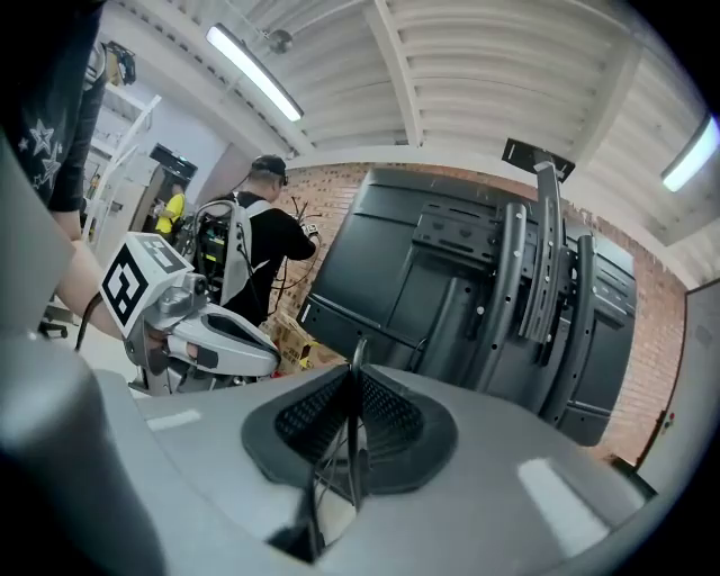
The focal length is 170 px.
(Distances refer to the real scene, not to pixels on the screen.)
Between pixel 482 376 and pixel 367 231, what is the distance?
0.481m

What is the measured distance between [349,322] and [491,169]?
1614mm

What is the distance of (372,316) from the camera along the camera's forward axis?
44.8 cm

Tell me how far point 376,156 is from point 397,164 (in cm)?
28.5

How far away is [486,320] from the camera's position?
0.891 feet

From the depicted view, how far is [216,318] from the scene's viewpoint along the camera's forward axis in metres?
0.161

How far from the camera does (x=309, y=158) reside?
6.126 feet

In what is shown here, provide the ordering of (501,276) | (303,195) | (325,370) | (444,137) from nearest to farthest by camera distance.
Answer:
(325,370), (501,276), (444,137), (303,195)

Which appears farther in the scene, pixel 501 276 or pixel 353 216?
pixel 353 216

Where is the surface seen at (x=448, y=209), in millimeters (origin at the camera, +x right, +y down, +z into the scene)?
(219, -188, 370)

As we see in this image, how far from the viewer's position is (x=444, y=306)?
1.244ft

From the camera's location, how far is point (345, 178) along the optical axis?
59.54 inches

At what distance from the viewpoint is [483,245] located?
324mm

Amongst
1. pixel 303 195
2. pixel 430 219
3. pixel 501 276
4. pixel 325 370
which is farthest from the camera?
pixel 303 195

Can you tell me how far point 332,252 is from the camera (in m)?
0.556

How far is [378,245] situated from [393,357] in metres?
0.316

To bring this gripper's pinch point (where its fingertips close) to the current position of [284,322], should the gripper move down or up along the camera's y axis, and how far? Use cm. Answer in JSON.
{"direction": "down", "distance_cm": 16.5}

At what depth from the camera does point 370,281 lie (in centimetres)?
47.8

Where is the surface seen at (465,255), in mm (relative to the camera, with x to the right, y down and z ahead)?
(236, -67, 339)

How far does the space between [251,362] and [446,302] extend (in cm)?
39.8

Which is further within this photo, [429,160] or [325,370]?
[429,160]

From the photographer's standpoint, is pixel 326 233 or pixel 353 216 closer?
pixel 353 216

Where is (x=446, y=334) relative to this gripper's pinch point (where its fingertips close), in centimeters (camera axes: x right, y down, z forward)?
(20.5, 5.7, 24.8)

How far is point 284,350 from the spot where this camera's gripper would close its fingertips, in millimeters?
964

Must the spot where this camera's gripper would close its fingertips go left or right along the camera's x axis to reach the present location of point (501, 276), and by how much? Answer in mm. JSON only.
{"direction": "right", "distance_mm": 278}

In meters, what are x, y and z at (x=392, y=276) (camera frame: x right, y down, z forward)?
(0.091, -0.028, 0.462)

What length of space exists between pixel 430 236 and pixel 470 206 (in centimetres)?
22.5
